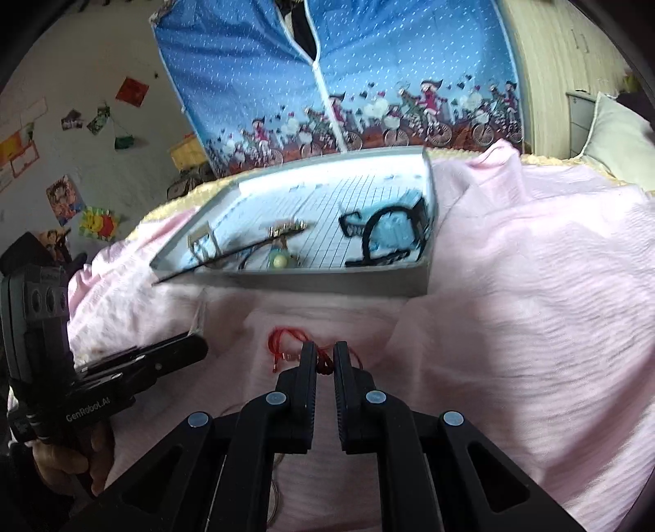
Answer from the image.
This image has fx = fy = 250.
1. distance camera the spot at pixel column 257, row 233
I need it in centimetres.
Around 30.3 cm.
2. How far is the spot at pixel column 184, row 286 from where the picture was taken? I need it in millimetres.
274 mm, roughly.
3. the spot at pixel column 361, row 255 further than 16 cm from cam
Yes.
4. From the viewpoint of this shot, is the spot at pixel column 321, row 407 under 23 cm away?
Yes.
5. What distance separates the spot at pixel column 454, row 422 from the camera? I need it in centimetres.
Somewhere near 6.2 cm.
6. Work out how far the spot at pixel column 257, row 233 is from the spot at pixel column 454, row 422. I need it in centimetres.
My estimate is 29.1 cm.
